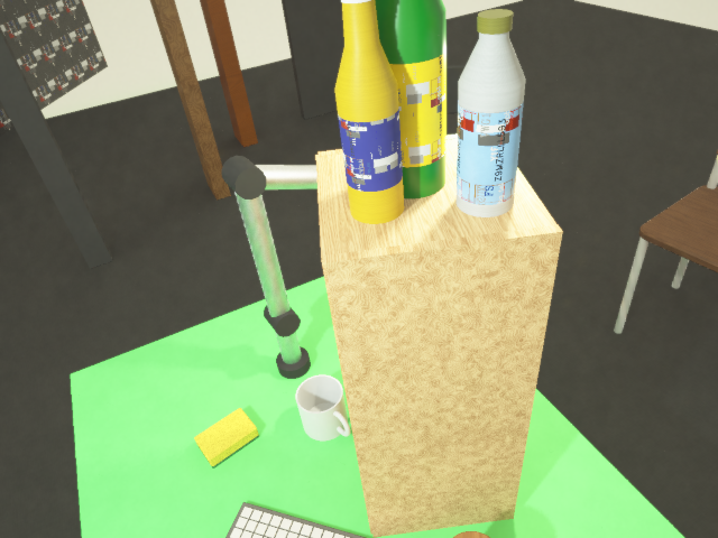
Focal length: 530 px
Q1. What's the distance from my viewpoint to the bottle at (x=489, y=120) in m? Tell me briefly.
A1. Looks like 0.491 m.

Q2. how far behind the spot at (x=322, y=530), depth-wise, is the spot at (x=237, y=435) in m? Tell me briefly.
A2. Roughly 0.147 m farther from the camera.

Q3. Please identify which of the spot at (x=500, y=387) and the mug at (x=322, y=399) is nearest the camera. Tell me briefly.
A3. the spot at (x=500, y=387)

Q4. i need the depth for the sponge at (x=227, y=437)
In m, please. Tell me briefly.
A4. Close to 1.032 m.

